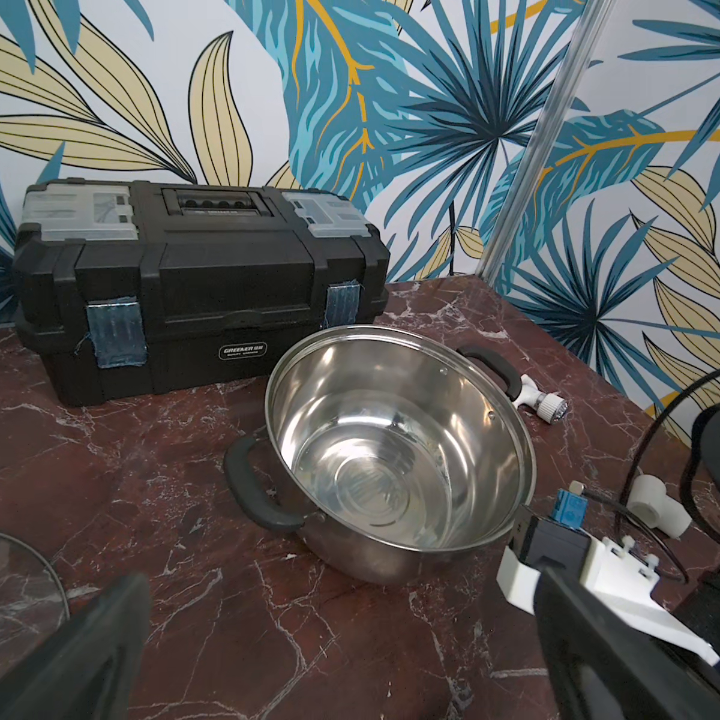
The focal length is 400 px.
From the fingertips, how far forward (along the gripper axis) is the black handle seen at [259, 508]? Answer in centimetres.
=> It's 14.5 cm.
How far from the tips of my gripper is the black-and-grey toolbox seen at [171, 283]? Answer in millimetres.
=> Estimated at 378 mm.
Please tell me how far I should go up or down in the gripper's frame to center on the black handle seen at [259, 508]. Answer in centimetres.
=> Move the gripper 12.7 cm down.
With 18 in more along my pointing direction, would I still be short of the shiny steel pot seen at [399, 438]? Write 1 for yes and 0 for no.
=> 0
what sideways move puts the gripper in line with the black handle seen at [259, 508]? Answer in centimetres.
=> Around 5.7 cm left.
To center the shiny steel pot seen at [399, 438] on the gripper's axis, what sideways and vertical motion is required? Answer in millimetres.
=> You'd move 74 mm right and 226 mm down.
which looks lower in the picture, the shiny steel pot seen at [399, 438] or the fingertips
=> The fingertips are lower in the picture.
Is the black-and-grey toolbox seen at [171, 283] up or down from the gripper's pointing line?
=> You'd move down.
